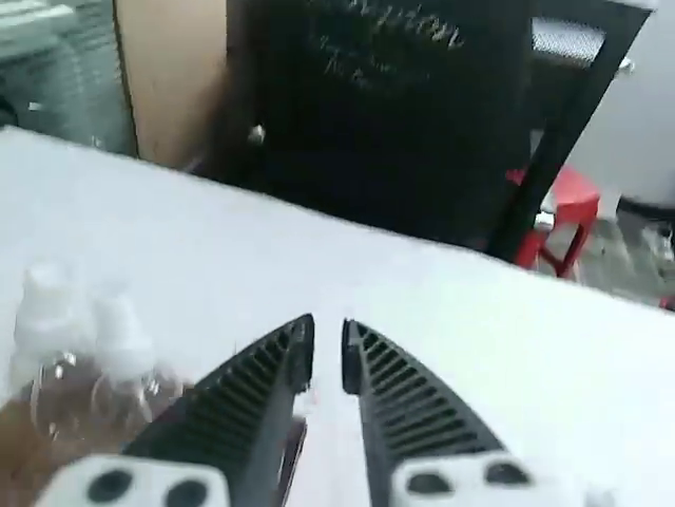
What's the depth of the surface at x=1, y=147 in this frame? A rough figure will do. Its depth is about 55 centimetres.
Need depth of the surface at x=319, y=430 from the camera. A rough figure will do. Depth: 33 centimetres.
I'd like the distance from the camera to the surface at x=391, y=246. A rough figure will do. It's 51 centimetres away.
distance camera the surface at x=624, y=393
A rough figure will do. 40 centimetres from the camera.
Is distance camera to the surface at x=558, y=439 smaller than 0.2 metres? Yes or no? No.
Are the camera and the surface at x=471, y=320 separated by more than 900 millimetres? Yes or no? No.
